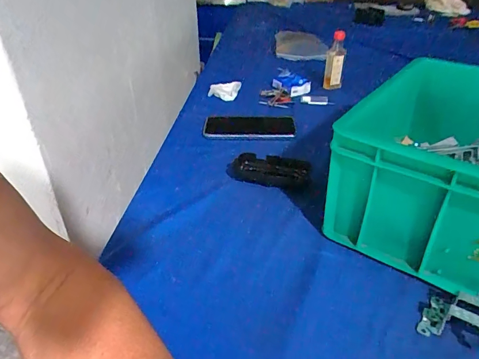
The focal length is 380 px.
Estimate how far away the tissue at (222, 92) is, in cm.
80.0
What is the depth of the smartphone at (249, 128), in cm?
69.3
